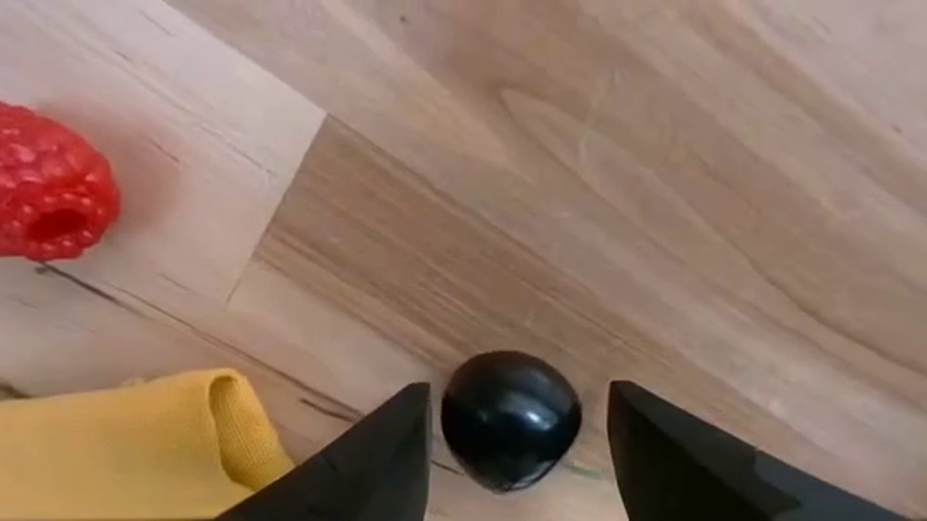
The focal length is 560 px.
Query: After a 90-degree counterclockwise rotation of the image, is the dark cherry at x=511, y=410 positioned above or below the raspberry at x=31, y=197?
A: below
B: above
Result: B
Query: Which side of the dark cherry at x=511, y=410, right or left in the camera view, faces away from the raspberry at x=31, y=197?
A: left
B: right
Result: B
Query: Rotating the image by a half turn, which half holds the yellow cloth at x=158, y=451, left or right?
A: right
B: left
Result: A
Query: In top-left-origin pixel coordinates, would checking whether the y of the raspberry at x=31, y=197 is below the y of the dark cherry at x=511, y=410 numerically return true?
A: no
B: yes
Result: B
